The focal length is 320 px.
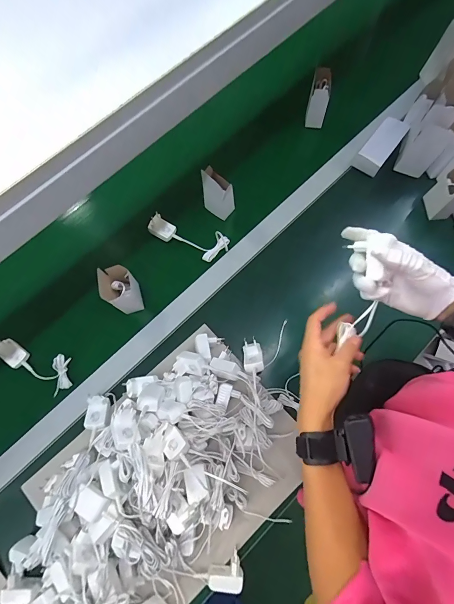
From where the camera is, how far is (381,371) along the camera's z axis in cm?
56.8

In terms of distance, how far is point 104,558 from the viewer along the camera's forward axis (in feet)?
1.74

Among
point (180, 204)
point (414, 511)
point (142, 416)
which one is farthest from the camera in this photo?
point (180, 204)

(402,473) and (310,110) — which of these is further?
(310,110)

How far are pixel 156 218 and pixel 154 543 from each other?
64.1 cm

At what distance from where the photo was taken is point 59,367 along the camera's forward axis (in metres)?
0.68

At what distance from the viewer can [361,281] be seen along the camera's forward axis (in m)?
0.42

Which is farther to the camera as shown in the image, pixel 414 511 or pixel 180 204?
pixel 180 204

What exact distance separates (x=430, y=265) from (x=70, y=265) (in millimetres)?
891

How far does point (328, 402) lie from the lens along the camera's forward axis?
393 mm

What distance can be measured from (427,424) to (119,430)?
1.454 feet

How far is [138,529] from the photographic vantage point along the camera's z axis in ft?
1.77

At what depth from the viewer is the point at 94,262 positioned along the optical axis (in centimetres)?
96.2

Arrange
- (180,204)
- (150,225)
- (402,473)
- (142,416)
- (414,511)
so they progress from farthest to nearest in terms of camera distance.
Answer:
(180,204), (150,225), (142,416), (402,473), (414,511)

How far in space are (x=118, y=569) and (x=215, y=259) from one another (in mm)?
614

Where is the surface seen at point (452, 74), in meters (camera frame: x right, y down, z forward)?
(0.495, -0.500, 0.713)

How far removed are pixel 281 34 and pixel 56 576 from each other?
1.11 metres

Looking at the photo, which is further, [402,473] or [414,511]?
[402,473]

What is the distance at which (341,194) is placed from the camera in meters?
0.83

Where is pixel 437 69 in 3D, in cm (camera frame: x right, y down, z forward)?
(57.6, -63.6, 88.7)

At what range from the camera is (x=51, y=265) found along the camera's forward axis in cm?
91.6

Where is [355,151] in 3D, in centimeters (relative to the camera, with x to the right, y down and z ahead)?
(33.1, -38.6, 83.4)
